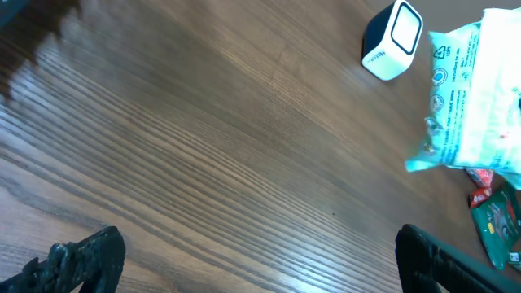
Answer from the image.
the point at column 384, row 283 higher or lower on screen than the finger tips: lower
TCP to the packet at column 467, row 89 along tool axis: 100 mm
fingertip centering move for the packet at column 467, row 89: right by 136 mm; up by 31 mm
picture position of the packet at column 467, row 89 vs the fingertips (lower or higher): higher
